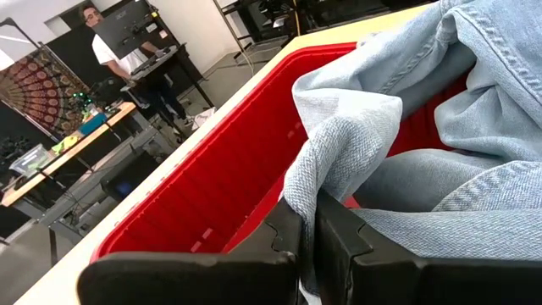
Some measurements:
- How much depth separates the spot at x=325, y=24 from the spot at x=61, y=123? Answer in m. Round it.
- 1.3 m.
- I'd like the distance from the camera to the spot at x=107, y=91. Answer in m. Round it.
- 2.7 m.
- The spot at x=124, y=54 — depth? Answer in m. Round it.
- 2.6 m.
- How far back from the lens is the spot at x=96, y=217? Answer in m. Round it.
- 2.5 m.
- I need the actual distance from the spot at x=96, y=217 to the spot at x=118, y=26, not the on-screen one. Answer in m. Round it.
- 1.7 m.
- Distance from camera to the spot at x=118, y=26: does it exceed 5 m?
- No.
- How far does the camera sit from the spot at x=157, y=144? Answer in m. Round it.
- 2.6 m.
